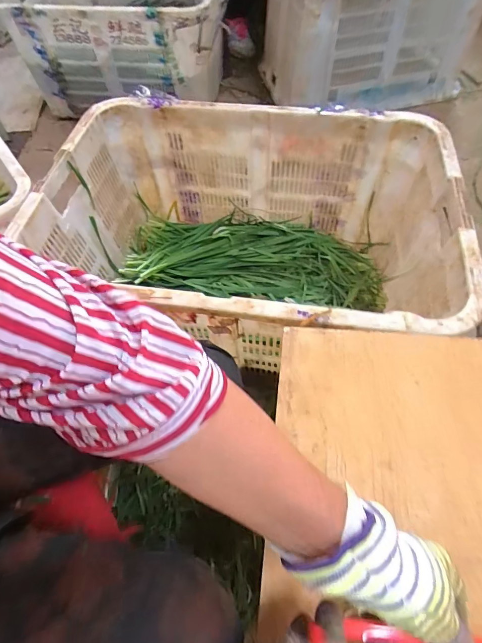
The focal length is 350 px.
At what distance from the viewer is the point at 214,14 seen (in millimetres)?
899

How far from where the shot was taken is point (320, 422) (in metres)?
0.368

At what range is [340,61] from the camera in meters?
1.037

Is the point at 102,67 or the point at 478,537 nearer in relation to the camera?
the point at 478,537

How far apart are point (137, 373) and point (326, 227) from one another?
757 mm

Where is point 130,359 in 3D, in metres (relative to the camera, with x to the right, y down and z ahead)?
(-0.059, 0.020, 0.188)

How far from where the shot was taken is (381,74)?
42.57 inches

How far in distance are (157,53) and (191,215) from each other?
1.780 feet

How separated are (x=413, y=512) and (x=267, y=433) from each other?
202mm

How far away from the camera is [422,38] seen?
1.008 meters

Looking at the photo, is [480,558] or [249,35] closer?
[480,558]

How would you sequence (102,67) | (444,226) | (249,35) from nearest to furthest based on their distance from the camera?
1. (444,226)
2. (102,67)
3. (249,35)

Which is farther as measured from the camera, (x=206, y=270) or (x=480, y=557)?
(x=206, y=270)

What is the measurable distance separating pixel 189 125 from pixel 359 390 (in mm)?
596

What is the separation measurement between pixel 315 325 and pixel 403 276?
0.303 m

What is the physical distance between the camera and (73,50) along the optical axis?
109.0 cm

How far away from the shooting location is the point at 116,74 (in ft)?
3.757

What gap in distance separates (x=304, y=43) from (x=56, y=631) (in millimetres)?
1357

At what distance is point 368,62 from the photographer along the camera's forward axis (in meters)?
1.034

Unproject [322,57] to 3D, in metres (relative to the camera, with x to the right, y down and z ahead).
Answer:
(0.246, -0.802, 1.053)

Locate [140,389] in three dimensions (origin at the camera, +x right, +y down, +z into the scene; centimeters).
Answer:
(-5.3, 3.6, 18.7)

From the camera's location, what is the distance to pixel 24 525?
33.8cm

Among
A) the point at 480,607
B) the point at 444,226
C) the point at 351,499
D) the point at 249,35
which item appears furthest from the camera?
the point at 249,35
